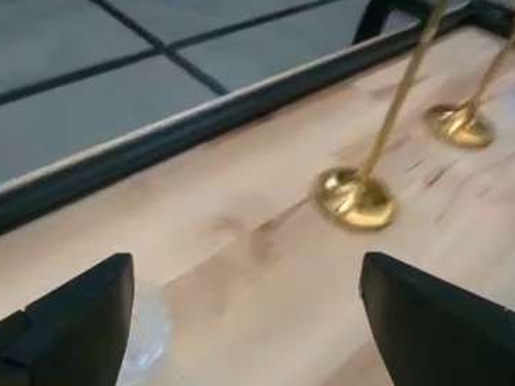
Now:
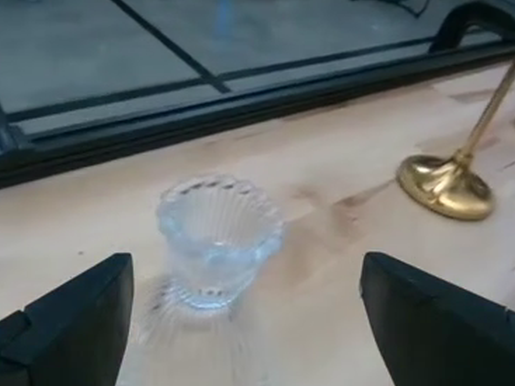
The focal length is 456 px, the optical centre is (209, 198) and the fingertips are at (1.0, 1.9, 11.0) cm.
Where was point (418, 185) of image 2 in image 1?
[328, 202]
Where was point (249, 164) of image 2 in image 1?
[176, 199]
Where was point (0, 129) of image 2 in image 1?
out of view
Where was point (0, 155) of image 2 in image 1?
out of view
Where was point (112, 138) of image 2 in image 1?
[45, 196]
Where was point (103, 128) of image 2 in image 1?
[36, 188]
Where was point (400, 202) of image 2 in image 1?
[312, 221]
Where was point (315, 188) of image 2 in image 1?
[236, 216]
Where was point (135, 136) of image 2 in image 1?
[67, 190]
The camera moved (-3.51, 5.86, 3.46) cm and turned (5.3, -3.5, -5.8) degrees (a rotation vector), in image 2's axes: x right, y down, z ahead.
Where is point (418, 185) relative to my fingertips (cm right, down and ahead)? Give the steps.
Same point in image 1: (328, 202)
Lens distortion: small
With the camera's turn undone = (328, 202) rotated by (-5.3, 3.5, 5.8) degrees = (356, 259)
Shift in y = 259 - 185 = 74 px
Pixels from centre = 259 - 198 = 61 px
Depth = (focal length · move down - pixels from centre · move ahead) / shift = (456 · 5.86 - 61 · 3.46) / 74 = (2672.16 - 211.06) / 74 = 2461.1 / 74 = 33.3 cm
Right of the camera ≈ 15.4 cm
Down from the camera ≈ -0.9 cm
Offset = (right, down, depth) - fingertips = (15.4, -0.9, 33.3) - (1.0, 1.9, 11.0) = (14.4, -2.8, 22.3) cm
Would closing now pinch that exact spot? no
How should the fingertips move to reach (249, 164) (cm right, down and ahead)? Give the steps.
Same point in image 1: (176, 199)
Lens distortion: small
With the camera's turn undone = (176, 199) rotated by (-5.3, 3.5, 5.8) degrees = (202, 239)
Shift in y = 239 - 164 = 75 px
Pixels from centre = 239 - 198 = 41 px
Depth = (focal length · move down - pixels from centre · move ahead) / shift = (456 · 5.86 - 41 · 3.46) / 75 = (2672.16 - 141.86) / 75 = 2530.3 / 75 = 33.7 cm
Right of the camera = (x - centre x) · depth / focal length = (249 - 209) · 33.7 / 456 = 3.0 cm
Down from the camera = (y - centre y) · depth / focal length = (164 - 198) · 33.7 / 456 = -2.5 cm
Offset = (right, down, depth) - fingertips = (3.0, -2.5, 33.7) - (1.0, 1.9, 11.0) = (2.0, -4.4, 22.7) cm
Would closing now pinch that exact spot? no
